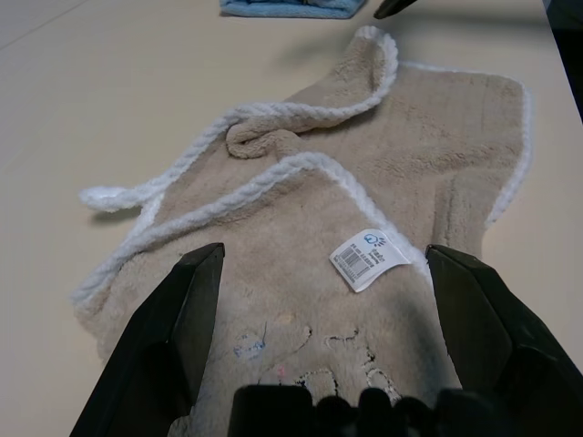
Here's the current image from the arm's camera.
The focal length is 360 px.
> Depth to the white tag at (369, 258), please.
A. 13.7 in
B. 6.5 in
B
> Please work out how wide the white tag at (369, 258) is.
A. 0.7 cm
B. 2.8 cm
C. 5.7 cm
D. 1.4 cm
B
